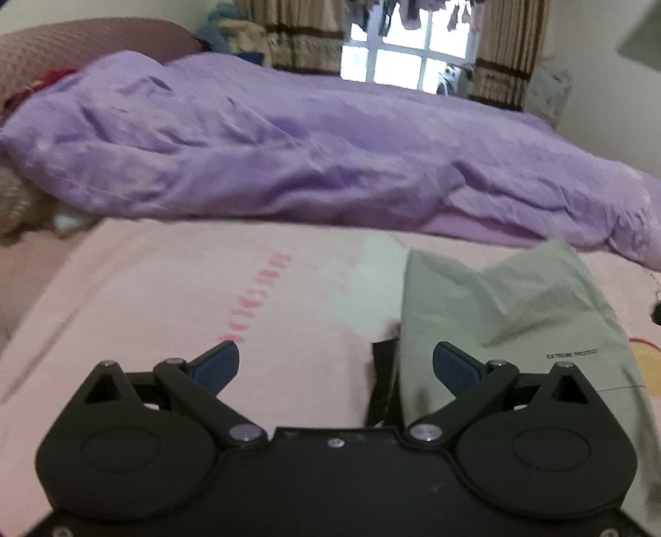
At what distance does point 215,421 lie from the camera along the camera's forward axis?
0.197 feet

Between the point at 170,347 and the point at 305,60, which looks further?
the point at 305,60

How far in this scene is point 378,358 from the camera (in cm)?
21.7

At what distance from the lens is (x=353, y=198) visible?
0.343 metres

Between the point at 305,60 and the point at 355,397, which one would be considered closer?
the point at 355,397

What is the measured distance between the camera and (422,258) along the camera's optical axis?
0.221 m

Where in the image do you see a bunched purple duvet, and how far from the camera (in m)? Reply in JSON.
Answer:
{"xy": [289, 153], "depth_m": 0.356}

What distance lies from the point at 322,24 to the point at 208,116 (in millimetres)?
1724

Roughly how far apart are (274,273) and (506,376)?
9.57 inches

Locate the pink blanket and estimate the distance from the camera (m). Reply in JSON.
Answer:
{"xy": [207, 298], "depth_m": 0.262}

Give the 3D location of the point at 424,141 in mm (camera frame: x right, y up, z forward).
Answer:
(151, 226, 494)

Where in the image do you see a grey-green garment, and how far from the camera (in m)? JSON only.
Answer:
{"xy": [516, 314], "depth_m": 0.201}

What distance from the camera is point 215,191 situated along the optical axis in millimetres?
334

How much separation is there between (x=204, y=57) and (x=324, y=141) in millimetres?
1047

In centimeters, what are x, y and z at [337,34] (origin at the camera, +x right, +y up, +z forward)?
(-0.4, 156.8, 162.1)

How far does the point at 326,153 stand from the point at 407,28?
10.326 ft

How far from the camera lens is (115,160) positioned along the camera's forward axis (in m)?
0.338

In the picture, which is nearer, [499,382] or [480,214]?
[499,382]

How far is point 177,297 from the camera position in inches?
10.17

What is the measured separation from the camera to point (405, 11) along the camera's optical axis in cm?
196.9
